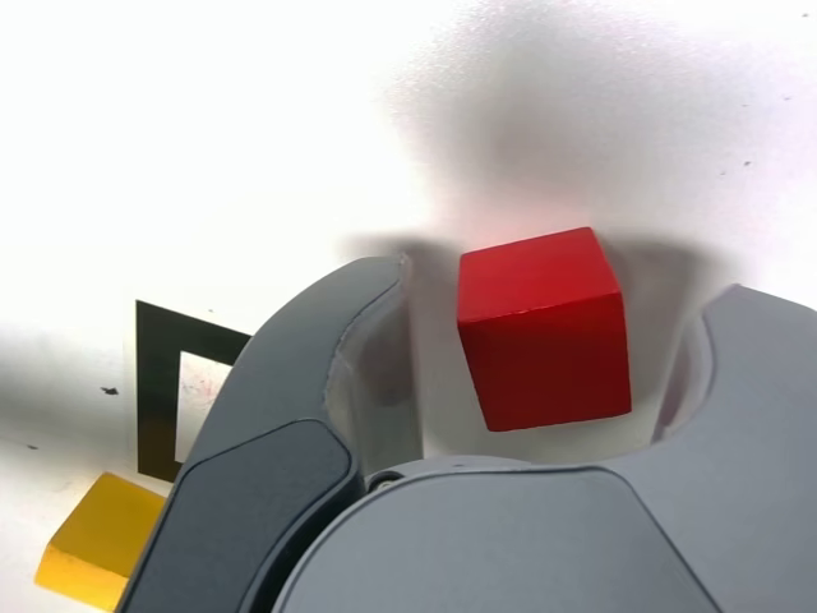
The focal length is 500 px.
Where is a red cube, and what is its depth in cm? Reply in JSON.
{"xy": [543, 326], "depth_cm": 12.4}
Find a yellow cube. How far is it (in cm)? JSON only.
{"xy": [95, 543], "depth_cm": 22.1}
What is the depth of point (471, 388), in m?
0.188
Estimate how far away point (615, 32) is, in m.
0.123
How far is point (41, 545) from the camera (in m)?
0.293
